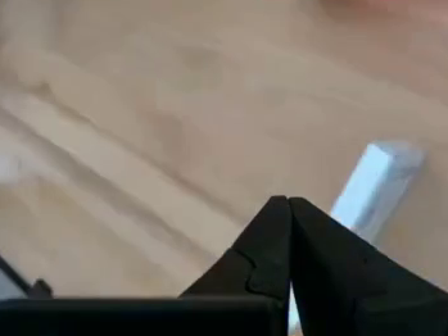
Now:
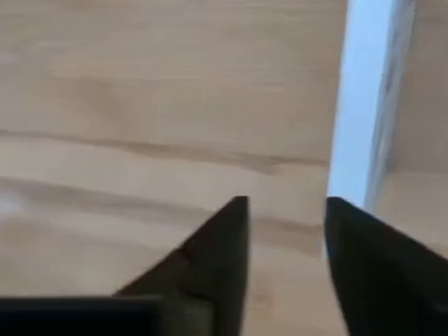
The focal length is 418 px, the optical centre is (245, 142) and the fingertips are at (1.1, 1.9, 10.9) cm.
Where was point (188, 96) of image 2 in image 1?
[233, 162]
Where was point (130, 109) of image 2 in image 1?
[188, 151]
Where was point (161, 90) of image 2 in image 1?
[217, 148]
